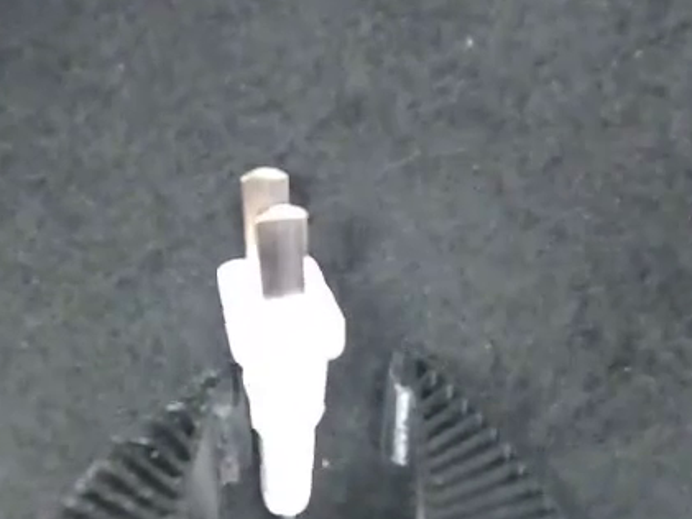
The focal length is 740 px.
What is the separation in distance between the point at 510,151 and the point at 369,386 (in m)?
0.04

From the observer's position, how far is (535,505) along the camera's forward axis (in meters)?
0.09

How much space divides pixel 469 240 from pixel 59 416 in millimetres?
70

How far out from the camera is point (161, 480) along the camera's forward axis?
0.09 m

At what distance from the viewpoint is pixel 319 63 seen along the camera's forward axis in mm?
105

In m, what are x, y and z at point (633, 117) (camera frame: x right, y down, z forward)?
(0.042, -0.021, 0.114)

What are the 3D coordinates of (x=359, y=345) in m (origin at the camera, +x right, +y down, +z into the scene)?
(0.002, 0.014, 0.119)

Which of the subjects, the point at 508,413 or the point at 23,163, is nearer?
the point at 23,163

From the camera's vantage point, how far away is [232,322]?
0.11 meters

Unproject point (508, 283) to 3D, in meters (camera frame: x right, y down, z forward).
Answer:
(0.026, 0.004, 0.119)

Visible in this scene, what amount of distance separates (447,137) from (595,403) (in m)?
0.05

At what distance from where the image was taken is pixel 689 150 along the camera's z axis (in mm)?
116

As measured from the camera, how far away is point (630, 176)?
0.12 meters

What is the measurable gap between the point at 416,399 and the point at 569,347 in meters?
0.03

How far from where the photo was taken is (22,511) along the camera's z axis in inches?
4.67

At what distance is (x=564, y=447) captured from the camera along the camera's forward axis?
0.13 m

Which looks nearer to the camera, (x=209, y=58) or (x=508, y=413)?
(x=209, y=58)

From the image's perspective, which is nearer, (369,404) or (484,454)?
(484,454)

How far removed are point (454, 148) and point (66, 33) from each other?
0.183 feet

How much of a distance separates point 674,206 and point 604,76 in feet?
0.08

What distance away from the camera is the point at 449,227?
0.12 m
